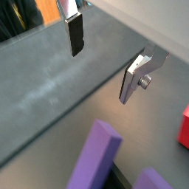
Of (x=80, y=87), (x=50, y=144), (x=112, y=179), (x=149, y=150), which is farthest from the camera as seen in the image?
(x=80, y=87)

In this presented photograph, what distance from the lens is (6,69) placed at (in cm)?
29.7

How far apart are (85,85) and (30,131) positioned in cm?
16.8

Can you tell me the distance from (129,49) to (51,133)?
0.341 meters

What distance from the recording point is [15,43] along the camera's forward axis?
319 mm

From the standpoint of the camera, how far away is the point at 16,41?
12.63 inches

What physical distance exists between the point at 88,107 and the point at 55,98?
0.301ft

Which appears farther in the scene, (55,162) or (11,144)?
(11,144)

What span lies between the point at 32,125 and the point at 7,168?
0.081 meters

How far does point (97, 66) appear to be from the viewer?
1.211ft

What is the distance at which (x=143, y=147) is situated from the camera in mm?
213

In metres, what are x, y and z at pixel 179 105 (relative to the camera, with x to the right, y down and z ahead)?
(0.195, 0.018, 0.254)

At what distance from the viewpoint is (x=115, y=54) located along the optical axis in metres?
0.400

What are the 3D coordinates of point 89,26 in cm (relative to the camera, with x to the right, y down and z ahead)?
(-0.9, -17.5, 39.8)

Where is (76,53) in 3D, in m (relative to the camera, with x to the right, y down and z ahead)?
(-0.025, -0.047, 0.176)

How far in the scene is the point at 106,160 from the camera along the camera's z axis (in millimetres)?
141

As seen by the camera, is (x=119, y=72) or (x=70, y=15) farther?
(x=119, y=72)

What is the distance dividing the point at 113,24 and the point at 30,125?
373 mm

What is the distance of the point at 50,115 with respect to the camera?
0.298m

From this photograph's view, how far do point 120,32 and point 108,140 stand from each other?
1.235 ft

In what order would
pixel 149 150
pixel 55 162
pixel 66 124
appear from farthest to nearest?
pixel 66 124, pixel 55 162, pixel 149 150

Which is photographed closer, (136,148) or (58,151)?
(136,148)

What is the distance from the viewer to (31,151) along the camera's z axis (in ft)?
0.856
